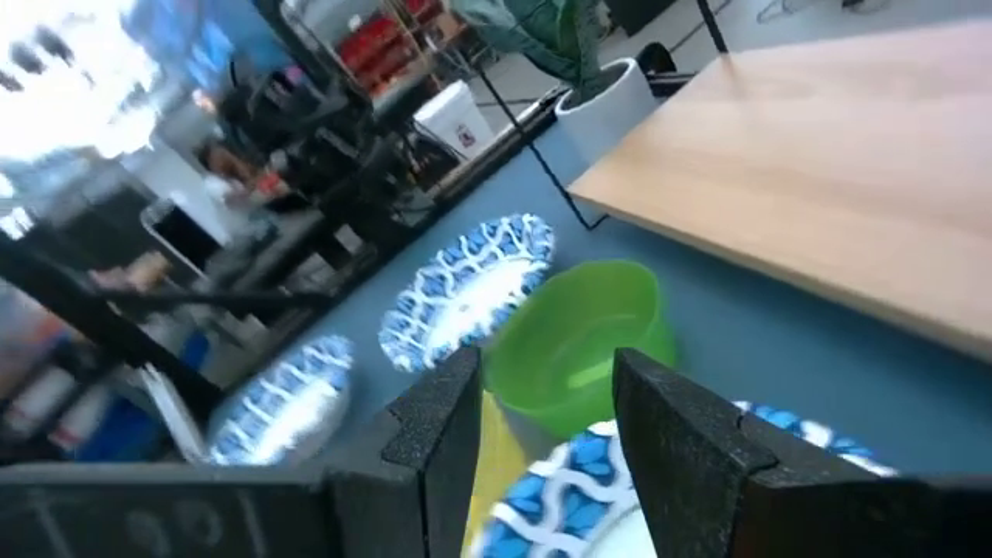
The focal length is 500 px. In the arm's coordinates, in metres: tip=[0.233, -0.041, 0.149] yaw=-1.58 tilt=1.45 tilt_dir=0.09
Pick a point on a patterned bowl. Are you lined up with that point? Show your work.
Patterned bowl: pixel (476, 279)
Going straight down, the gripper lands: below the image
Offset right in the image ~ -0.142 m
Offset up in the image ~ 0.374 m
Image right, in the arm's axes = (cos(yaw), sin(yaw)) = (cos(-1.58), sin(-1.58)) = (-0.009, -1.000)
Image up, in the arm's axes = (-sin(yaw), cos(yaw)) = (1.000, -0.009)
Move = offset right * image right + offset up * image up = -0.142 * (-0.009, -1.000) + 0.374 * (1.000, -0.009) = (0.375, 0.139) m
Target = tip + move = (0.233, -0.041) + (0.375, 0.139) = (0.608, 0.098) m
Length of the move = sqrt(0.375**2 + 0.139**2) = 0.400 m
Lined up (within 0.02 m)? 0.400 >= 0.02, so no
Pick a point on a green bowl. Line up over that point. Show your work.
Green bowl: pixel (591, 315)
Going straight down, the gripper lands: below the image
Offset right in the image ~ -0.033 m
Offset up in the image ~ 0.208 m
Image right, in the arm's axes = (cos(yaw), sin(yaw)) = (cos(-1.58), sin(-1.58)) = (-0.009, -1.000)
Image up, in the arm's axes = (-sin(yaw), cos(yaw)) = (1.000, -0.009)
Move = offset right * image right + offset up * image up = -0.033 * (-0.009, -1.000) + 0.208 * (1.000, -0.009) = (0.208, 0.031) m
Target = tip + move = (0.233, -0.041) + (0.208, 0.031) = (0.441, -0.010) m
Length of the move = sqrt(0.208**2 + 0.031**2) = 0.210 m
Already lined up (within 0.02 m)? 0.210 >= 0.02, so no
